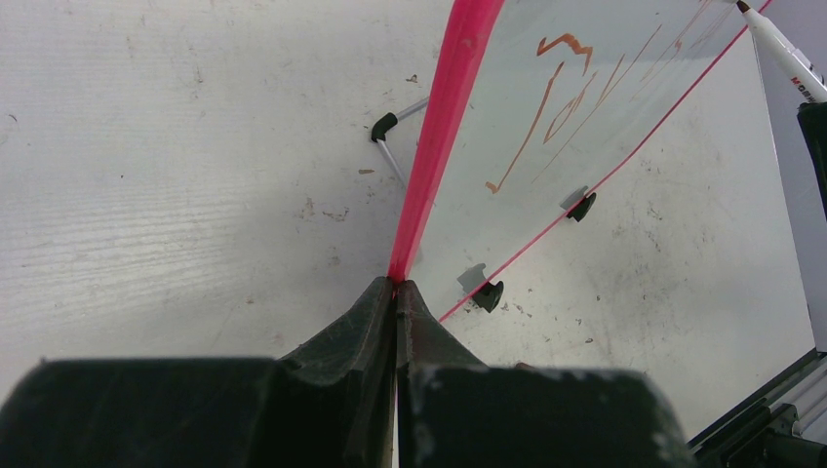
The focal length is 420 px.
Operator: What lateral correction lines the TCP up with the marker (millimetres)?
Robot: Right by 194 mm
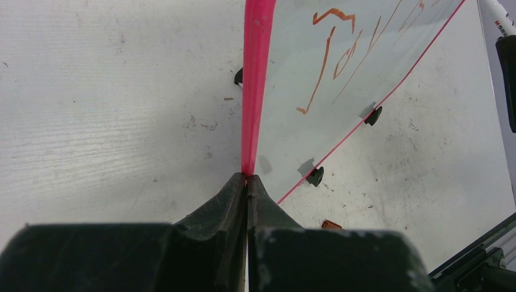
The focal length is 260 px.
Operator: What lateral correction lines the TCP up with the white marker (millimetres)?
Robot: Right by 213 mm
